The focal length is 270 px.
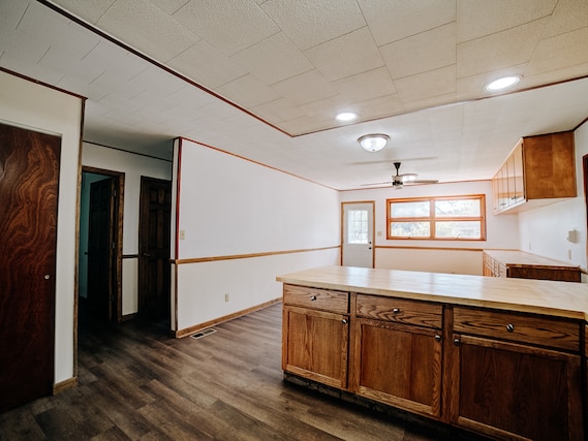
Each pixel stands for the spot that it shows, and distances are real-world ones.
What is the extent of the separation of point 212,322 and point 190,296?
56 cm

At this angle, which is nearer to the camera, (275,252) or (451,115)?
(451,115)

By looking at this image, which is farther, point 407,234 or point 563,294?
point 407,234

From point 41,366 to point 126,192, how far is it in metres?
2.47

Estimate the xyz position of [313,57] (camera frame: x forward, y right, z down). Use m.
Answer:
(1.75, 0.13, -1.07)

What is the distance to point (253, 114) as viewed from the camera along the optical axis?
8.67 feet

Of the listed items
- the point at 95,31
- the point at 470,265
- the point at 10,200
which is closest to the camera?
the point at 95,31

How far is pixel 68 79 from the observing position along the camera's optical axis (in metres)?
2.04

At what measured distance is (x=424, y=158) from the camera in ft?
14.2

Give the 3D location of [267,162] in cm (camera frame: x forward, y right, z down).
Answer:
(463, -47, -100)

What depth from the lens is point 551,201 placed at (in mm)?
3470

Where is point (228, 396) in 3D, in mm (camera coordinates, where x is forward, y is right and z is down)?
(2175, -532, 1430)

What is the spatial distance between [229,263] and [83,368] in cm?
201

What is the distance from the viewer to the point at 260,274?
15.4ft

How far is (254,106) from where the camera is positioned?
2.47 meters

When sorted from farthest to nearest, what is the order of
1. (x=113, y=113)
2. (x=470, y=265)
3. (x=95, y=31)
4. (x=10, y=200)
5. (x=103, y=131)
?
(x=470, y=265)
(x=103, y=131)
(x=113, y=113)
(x=10, y=200)
(x=95, y=31)

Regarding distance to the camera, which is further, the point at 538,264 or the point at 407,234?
the point at 407,234

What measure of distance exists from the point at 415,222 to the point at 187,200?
5602 mm

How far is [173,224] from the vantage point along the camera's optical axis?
3406 millimetres

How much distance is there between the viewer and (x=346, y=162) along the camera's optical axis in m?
4.63

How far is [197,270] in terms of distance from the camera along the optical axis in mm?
3599

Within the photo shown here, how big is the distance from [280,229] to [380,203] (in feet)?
10.9

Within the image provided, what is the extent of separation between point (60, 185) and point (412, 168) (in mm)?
5068
